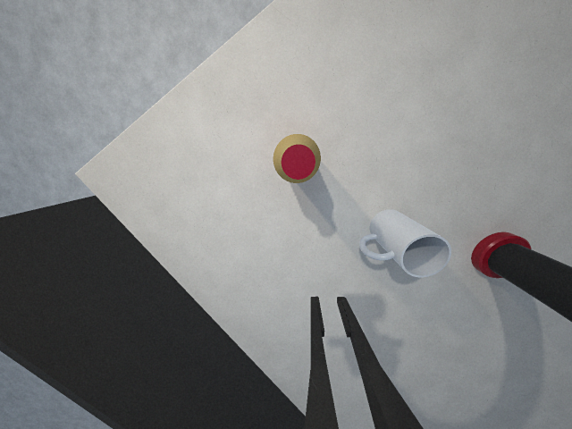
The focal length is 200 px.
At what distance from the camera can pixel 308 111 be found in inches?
12.31

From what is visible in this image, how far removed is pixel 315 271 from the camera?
0.406 m

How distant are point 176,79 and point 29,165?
3.199 ft

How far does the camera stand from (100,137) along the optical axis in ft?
3.341

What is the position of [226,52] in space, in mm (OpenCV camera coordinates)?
(-88, -241, 291)

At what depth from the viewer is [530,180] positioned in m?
0.336

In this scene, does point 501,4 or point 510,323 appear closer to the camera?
point 501,4

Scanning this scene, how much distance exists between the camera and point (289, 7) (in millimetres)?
273

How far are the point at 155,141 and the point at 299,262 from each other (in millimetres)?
342

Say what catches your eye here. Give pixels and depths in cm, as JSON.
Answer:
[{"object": "mug", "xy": [399, 239], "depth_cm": 27.8}, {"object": "bottle", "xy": [297, 158], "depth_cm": 17.1}]

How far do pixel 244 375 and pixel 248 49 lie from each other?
2.816 feet

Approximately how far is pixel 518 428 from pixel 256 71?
3.612 feet

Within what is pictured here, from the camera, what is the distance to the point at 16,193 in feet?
3.707

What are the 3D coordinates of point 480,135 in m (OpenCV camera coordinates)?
(0.314, -0.128, 0.316)

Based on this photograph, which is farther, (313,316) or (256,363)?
(256,363)

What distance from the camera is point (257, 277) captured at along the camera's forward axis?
41.5cm

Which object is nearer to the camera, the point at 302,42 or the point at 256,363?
the point at 302,42

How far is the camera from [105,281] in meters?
0.449
